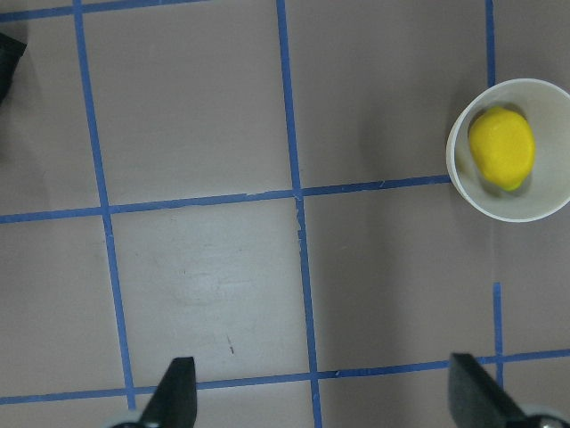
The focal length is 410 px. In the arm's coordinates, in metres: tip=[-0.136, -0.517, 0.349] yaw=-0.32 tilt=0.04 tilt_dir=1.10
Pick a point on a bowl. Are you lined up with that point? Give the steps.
Bowl: pixel (539, 100)
Spot straight below the gripper: (298, 241)
Error right in the picture ≈ 0.266 m
Error up in the picture ≈ 0.158 m
Picture right, in the arm's axes = (cos(yaw), sin(yaw)) = (cos(-0.32), sin(-0.32)) = (0.949, -0.315)
Picture up, in the arm's axes = (-sin(yaw), cos(yaw)) = (0.315, 0.949)
Move = error right * picture right + error up * picture up = 0.266 * (0.949, -0.315) + 0.158 * (0.315, 0.949) = (0.302, 0.066) m
Target = tip + move = (-0.136, -0.517) + (0.302, 0.066) = (0.166, -0.451) m
Length of the move = sqrt(0.302^2 + 0.066^2) = 0.309 m
Lined up (within 0.02 m)? 0.309 >= 0.02, so no
